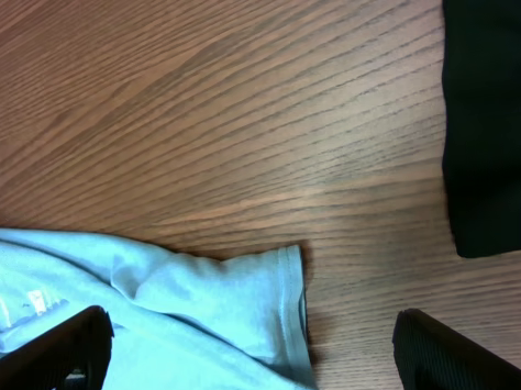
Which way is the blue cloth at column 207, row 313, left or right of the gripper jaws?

Left.

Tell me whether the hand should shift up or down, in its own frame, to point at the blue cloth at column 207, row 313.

Down.

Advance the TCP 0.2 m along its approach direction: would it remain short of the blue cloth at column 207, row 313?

No.

